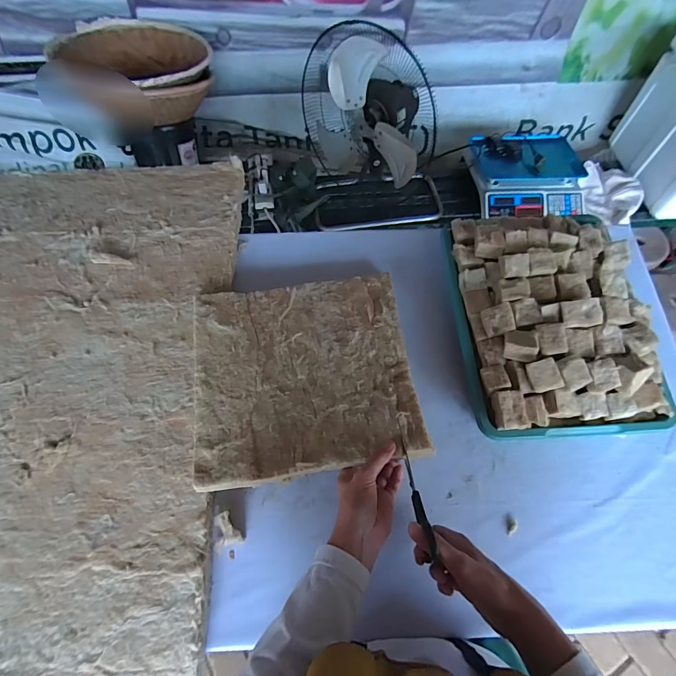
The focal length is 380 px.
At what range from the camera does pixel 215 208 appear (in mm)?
665

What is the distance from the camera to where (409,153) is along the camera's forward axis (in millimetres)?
994

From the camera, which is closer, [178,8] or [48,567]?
[48,567]

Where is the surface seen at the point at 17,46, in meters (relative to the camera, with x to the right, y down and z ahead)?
(-1.048, -0.952, 1.278)

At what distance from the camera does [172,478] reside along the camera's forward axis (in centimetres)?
47.3

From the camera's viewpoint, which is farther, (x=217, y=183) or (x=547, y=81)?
(x=547, y=81)

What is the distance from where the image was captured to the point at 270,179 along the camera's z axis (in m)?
1.23

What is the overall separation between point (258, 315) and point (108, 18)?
1260 mm

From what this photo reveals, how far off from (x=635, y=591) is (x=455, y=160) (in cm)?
138.7

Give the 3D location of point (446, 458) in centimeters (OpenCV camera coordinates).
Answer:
(15.0, 16.8, 51.5)

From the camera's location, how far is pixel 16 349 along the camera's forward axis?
1.798 feet

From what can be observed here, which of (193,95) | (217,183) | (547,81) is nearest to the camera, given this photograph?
(217,183)

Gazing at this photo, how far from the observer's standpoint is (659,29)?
1258 mm

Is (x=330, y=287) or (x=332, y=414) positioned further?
(x=330, y=287)

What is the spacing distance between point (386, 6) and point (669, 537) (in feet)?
4.84

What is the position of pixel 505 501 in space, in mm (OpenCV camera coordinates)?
(222, 218, 494)

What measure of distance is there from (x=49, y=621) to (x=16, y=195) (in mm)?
685

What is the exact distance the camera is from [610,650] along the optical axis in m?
1.04

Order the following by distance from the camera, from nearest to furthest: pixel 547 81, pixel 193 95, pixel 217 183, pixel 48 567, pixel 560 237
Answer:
pixel 48 567 < pixel 560 237 < pixel 217 183 < pixel 193 95 < pixel 547 81

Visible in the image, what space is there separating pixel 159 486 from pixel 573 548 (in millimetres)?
534

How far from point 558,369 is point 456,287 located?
0.597ft

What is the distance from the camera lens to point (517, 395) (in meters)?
0.48

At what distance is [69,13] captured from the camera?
1209mm
